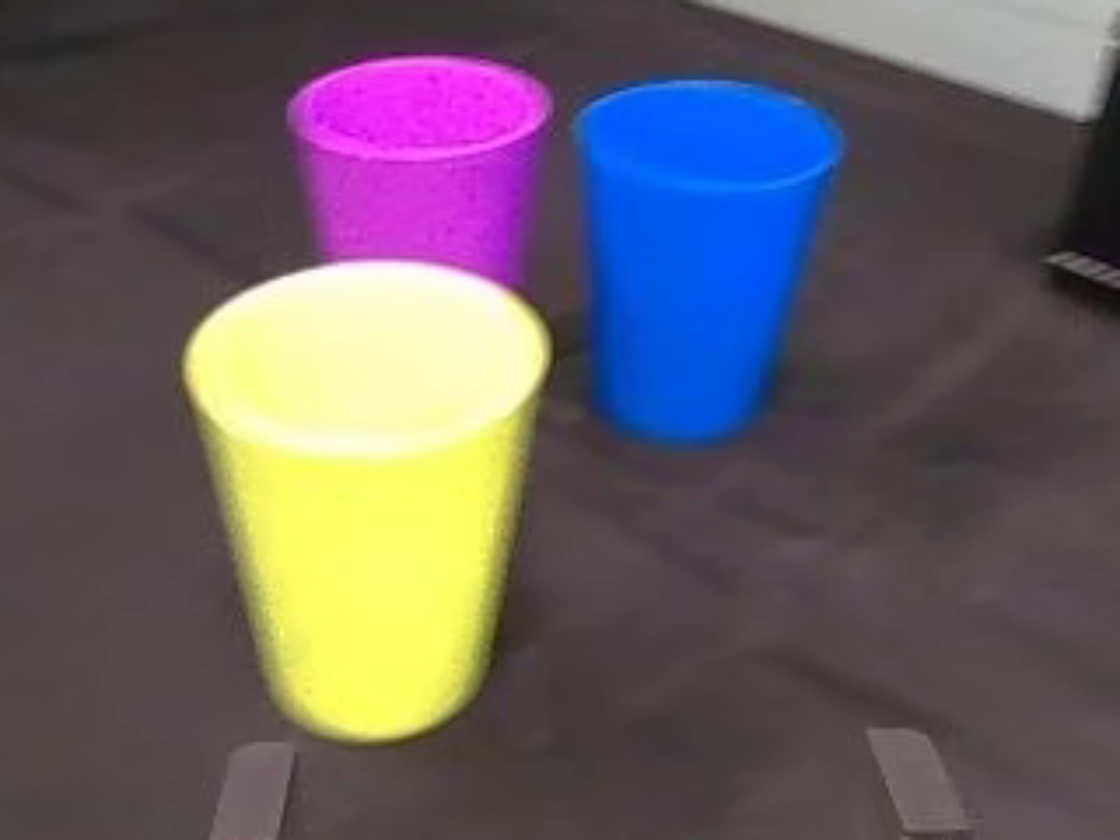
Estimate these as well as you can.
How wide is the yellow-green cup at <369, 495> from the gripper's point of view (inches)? 2.3 in.
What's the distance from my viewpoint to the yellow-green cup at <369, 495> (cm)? 23.6 cm.
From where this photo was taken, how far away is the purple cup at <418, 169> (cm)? 33.1 cm.
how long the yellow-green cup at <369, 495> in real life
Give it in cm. 9.5 cm.
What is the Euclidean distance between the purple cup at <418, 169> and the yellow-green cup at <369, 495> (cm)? 11.8 cm.
